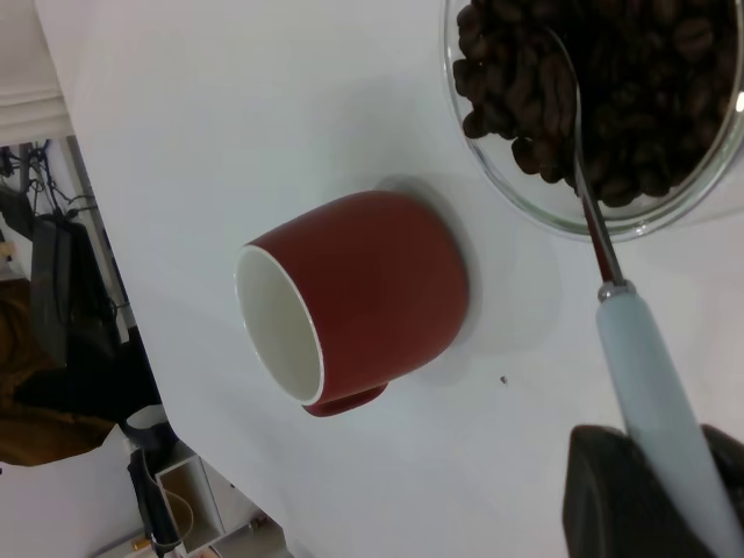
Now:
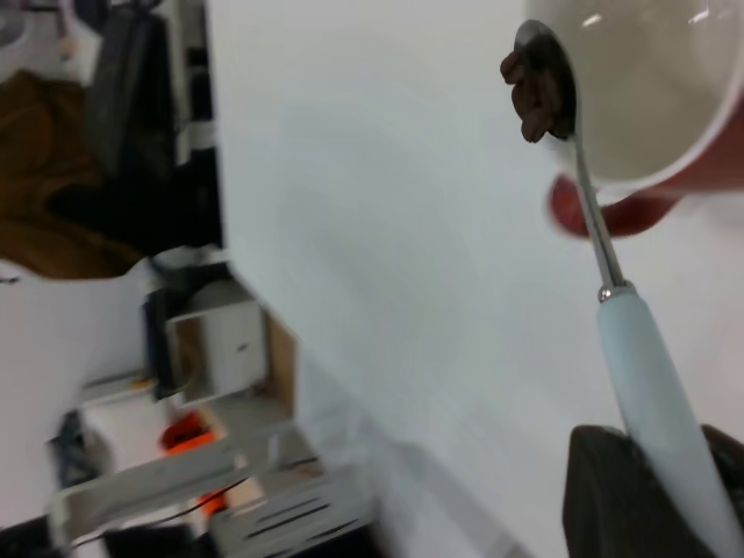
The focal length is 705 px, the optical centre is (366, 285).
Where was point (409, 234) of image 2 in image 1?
[277, 398]
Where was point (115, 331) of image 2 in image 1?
[107, 499]
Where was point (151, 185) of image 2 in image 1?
[101, 366]
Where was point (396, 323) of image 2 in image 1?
[290, 467]
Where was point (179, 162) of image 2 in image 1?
[122, 340]
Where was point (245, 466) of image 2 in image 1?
out of view
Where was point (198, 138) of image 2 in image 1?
[131, 320]
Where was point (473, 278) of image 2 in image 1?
[321, 427]
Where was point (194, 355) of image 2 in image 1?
[188, 503]
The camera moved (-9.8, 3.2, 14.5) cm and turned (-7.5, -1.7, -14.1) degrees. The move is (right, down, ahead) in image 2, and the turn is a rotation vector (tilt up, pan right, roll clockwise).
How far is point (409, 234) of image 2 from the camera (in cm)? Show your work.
In image 1: (277, 398)
Lens distortion: small
With the camera's turn undone = (277, 398) rotated by (7.5, 1.7, 14.1) degrees = (286, 283)
Parallax in x = 286 - 409 = -123 px
Pixels from centre = 286 - 366 = -80 px
Depth = (focal length · move right - pixels from centre · move ahead) / parallax = (705 · (-9.8) - (-80) · 14.5) / (-123) = (-6909 - (-1160)) / (-123) = -5749 / (-123) = 46.7 cm
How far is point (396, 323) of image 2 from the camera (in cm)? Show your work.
In image 1: (290, 467)
Lens distortion: small
With the camera's turn undone = (290, 467) rotated by (7.5, 1.7, 14.1) degrees = (283, 351)
Parallax in x = 283 - 396 = -113 px
Pixels from centre = 283 - 366 = -83 px
Depth = (focal length · move right - pixels from centre · move ahead) / parallax = (705 · (-9.8) - (-83) · 14.5) / (-113) = (-6909 - (-1203.5)) / (-113) = -5705.5 / (-113) = 50.5 cm
